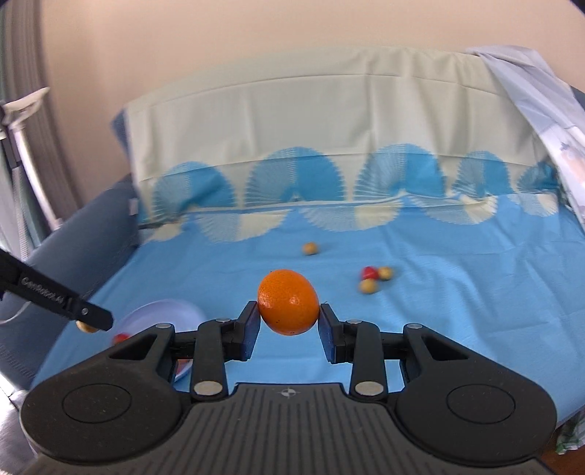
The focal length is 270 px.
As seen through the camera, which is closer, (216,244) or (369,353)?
(369,353)

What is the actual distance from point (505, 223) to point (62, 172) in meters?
1.568

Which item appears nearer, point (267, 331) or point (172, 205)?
point (267, 331)

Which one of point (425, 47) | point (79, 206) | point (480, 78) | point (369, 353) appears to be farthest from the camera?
point (79, 206)

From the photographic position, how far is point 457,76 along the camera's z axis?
1.848 feet

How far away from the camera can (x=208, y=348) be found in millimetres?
77

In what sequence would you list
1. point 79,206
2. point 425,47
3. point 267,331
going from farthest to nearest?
point 79,206
point 425,47
point 267,331

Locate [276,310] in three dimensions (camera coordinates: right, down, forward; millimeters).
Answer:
(-6, 30, 126)

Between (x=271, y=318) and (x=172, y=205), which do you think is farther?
(x=172, y=205)

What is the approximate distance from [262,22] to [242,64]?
0.189 m

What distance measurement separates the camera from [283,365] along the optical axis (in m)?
0.366

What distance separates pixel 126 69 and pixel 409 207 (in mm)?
1043

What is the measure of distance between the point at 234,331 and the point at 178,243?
64.2 cm

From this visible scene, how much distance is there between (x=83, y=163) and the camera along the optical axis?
0.898 meters

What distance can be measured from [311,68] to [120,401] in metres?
0.747

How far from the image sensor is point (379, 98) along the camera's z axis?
616 millimetres

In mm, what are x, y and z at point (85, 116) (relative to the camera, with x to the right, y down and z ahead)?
(-829, -523, 789)

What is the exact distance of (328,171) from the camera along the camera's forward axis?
2.308 ft

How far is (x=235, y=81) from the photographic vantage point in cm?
62.1

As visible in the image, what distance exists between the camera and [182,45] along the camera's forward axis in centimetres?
66.3

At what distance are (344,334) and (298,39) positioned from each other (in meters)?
0.832

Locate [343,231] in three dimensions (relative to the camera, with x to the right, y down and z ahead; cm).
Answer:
(12.5, -3.3, 62.5)

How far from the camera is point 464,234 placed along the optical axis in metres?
0.537
